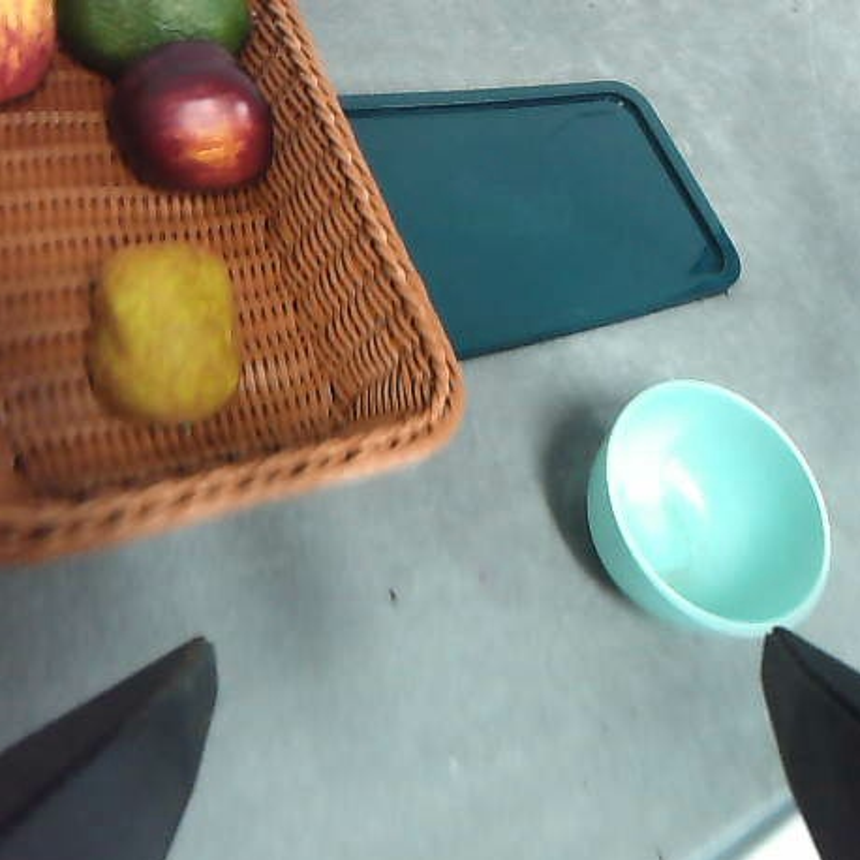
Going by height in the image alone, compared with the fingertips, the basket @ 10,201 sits higher.
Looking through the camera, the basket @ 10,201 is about 14.1 in away.
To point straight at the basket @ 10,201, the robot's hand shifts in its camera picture up.
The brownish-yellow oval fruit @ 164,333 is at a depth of 12.2 in.
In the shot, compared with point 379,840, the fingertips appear higher.
